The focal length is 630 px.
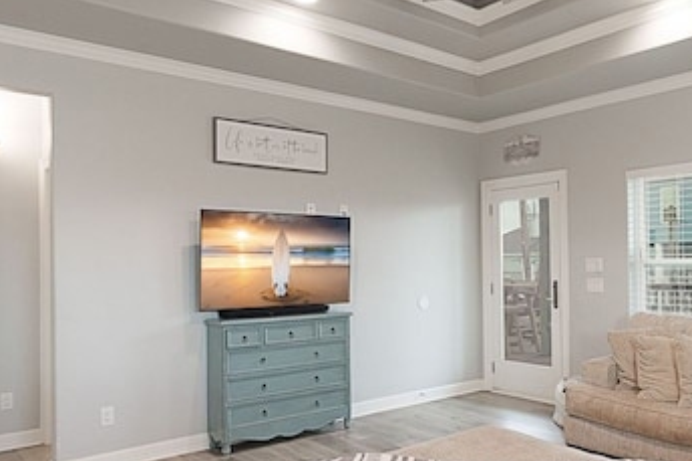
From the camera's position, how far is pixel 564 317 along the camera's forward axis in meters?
5.28

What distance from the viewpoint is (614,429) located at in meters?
3.66

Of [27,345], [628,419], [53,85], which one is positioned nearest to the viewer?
[628,419]

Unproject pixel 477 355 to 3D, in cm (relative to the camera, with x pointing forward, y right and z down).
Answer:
(613, 132, 125)

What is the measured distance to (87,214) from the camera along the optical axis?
14.4 feet

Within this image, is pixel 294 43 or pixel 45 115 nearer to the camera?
pixel 294 43

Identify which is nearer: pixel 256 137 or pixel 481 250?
pixel 256 137

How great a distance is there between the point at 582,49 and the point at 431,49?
113cm

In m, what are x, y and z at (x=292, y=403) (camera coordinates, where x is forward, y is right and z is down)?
(4.69, -0.36, 1.27)

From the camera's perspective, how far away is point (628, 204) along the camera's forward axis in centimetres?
478

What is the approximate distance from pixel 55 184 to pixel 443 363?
3.46m

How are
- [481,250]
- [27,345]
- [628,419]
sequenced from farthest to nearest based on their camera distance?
[481,250]
[27,345]
[628,419]

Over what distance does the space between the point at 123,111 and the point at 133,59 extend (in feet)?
1.14

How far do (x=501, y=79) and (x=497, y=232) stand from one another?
5.29ft

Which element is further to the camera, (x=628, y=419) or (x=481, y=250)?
(x=481, y=250)

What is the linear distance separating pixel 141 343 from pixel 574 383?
9.56ft

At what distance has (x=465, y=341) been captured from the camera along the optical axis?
6052mm

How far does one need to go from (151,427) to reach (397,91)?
10.0ft

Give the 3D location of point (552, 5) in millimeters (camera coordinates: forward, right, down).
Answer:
(4058, 1358, -1475)

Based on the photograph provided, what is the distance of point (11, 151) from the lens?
5.29m

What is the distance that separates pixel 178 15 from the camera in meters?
3.91

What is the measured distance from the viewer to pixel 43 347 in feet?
16.5

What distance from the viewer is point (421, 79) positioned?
16.3 feet
